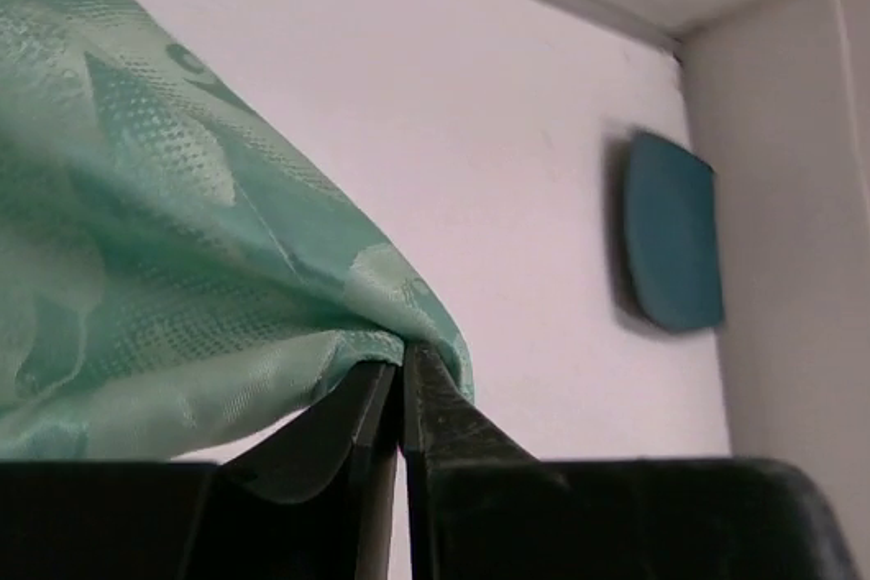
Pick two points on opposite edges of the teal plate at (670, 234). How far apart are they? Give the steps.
Physical size ≈ 17.4 cm
Edge pixels: (664, 138), (678, 330)
Size in pixels = √((678 − 664)² + (330 − 138)²) = 193 px
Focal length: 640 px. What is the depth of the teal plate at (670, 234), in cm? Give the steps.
Distance = focal length × physical size / size in pixels = 640 × 17.4 / 193 = 57.7 cm
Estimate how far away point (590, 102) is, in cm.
54.0
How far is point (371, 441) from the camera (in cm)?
8.7
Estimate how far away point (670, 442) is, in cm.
57.7
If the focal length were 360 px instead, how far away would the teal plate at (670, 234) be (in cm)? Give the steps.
Distance = focal length × physical size / size in pixels = 360 × 17.4 / 193 = 32.5 cm
